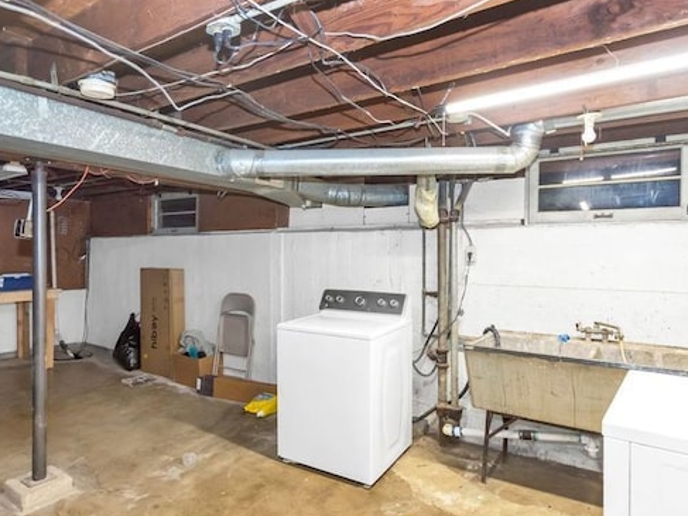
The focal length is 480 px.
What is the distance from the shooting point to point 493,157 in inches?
98.7

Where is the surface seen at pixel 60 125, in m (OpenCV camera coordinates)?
(-1.18, -0.55, 1.94)

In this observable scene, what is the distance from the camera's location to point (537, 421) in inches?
118

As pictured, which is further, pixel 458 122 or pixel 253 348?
pixel 253 348

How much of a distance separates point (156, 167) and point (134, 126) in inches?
9.3

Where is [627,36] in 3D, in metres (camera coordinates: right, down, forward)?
(0.90, -0.70, 1.62)

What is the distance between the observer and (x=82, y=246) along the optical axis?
6.35 meters

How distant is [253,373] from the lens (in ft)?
15.4

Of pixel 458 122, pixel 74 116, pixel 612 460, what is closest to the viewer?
pixel 612 460

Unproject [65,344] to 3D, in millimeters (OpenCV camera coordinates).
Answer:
(-3621, 1121, 5988)

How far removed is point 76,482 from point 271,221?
8.79 feet

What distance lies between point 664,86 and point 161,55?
2081 mm

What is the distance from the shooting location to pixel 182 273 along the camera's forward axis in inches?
209

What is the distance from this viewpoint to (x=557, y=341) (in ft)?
10.7

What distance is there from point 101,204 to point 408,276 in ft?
15.0

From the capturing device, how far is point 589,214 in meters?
3.24

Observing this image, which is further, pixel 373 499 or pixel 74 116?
pixel 373 499

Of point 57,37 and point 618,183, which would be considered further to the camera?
point 618,183

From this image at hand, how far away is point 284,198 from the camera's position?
3.62 m

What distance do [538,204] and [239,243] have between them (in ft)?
9.24

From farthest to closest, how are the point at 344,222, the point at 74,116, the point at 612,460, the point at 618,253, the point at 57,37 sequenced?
1. the point at 344,222
2. the point at 618,253
3. the point at 74,116
4. the point at 57,37
5. the point at 612,460

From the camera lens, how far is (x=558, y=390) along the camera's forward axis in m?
2.75

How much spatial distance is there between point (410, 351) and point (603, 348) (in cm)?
120
